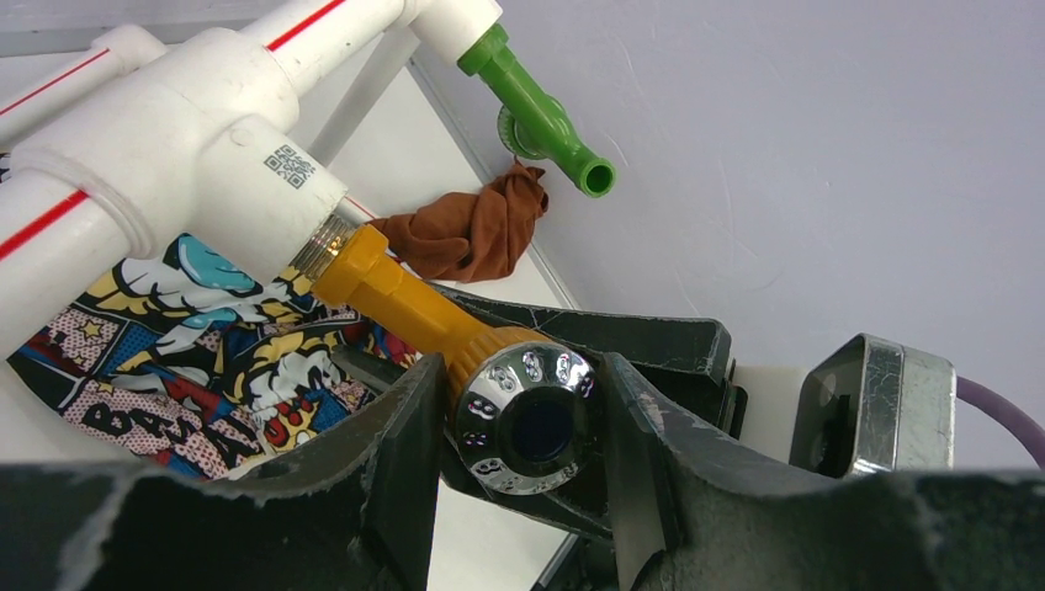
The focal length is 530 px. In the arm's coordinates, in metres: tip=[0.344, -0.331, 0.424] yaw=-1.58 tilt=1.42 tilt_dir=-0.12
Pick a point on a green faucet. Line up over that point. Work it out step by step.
Green faucet: at (535, 128)
Going straight down, the gripper lands at: (523, 364)
Offset right in the image ≈ 0.036 m
Offset up in the image ≈ 0.146 m
Image right, in the arm's axes = (cos(yaw), sin(yaw)) = (cos(-1.58), sin(-1.58)) = (-0.009, -1.000)
Image up, in the arm's axes = (-sin(yaw), cos(yaw)) = (1.000, -0.009)
Move = offset right × image right + offset up × image up = 0.036 × (-0.009, -1.000) + 0.146 × (1.000, -0.009) = (0.146, -0.037) m
Target = tip + move = (0.344, -0.331) + (0.146, -0.037) = (0.490, -0.368) m
Length of the move = √(0.146² + (-0.037)²) = 0.151 m
Lined up already (within 0.02 m)? 0.151 ≥ 0.02, so no
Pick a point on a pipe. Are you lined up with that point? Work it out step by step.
Pipe: at (397, 46)
Going straight down, the gripper lands at: (523, 364)
Offset right in the image ≈ -0.006 m
Offset up in the image ≈ 0.293 m
Image right, in the arm's axes = (cos(yaw), sin(yaw)) = (cos(-1.58), sin(-1.58)) = (-0.009, -1.000)
Image up, in the arm's axes = (-sin(yaw), cos(yaw)) = (1.000, -0.009)
Move = offset right × image right + offset up × image up = -0.006 × (-0.009, -1.000) + 0.293 × (1.000, -0.009) = (0.293, 0.003) m
Target = tip + move = (0.344, -0.331) + (0.293, 0.003) = (0.637, -0.328) m
Length of the move = √(0.293² + 0.003²) = 0.293 m
Lined up (within 0.02 m)? 0.293 ≥ 0.02, so no
